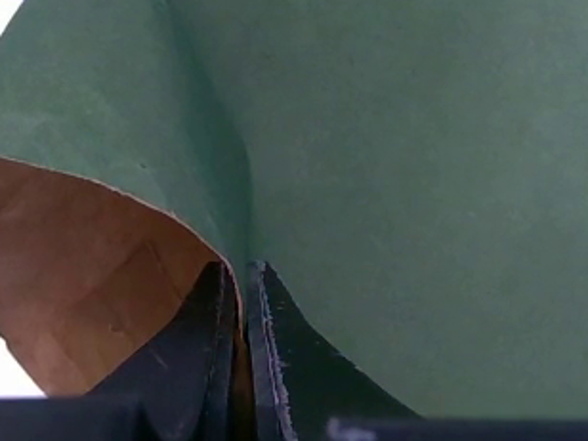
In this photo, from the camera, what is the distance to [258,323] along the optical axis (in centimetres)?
11.1

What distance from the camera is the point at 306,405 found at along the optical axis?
0.082 meters

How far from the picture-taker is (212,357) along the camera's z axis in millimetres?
98

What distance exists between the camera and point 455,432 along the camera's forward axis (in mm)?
37

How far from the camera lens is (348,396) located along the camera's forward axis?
87mm
